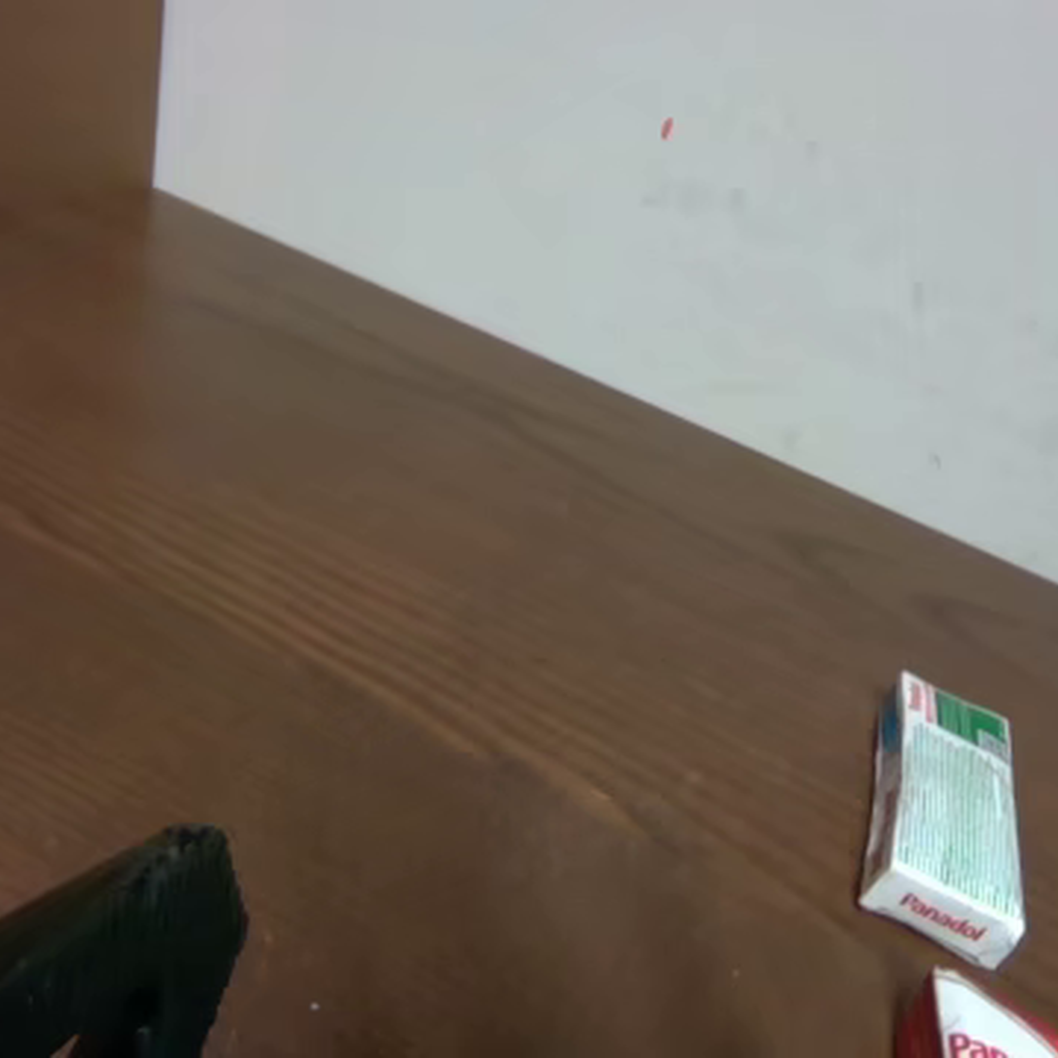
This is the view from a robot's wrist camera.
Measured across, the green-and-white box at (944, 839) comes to 52 millimetres.
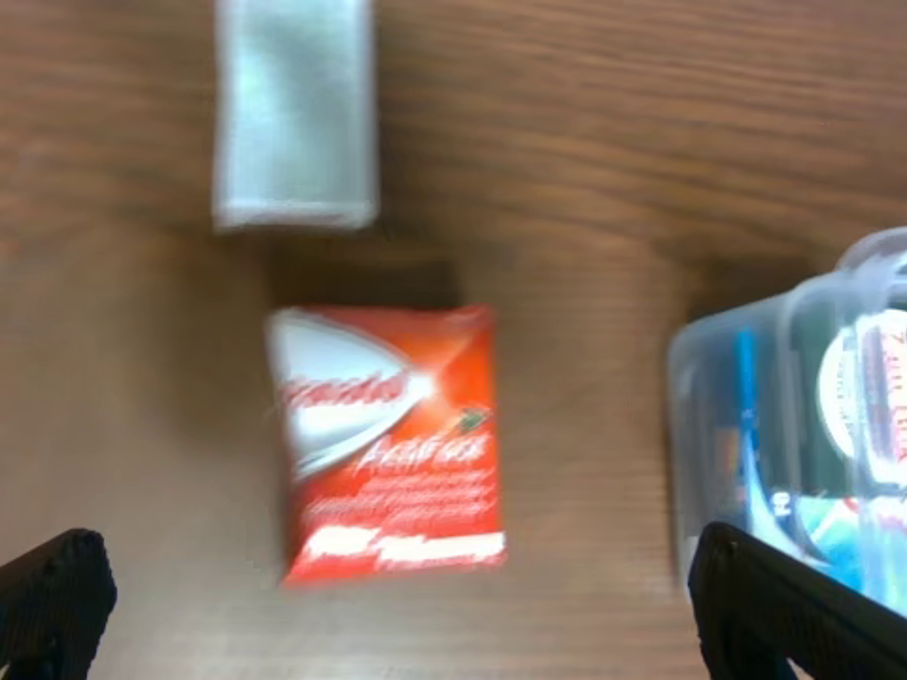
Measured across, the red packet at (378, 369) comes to 64 millimetres.
